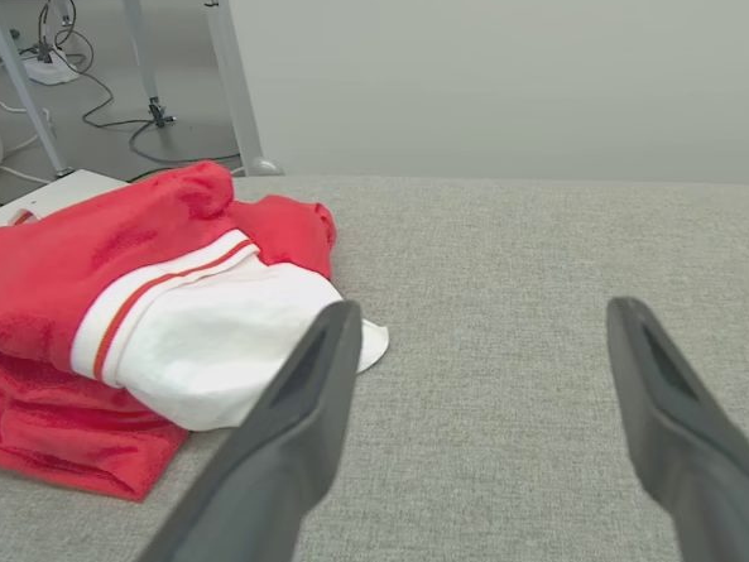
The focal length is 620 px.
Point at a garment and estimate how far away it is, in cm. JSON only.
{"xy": [149, 296], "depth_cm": 22.3}
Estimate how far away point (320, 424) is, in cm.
8.5
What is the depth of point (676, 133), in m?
0.609
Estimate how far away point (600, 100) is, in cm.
59.9
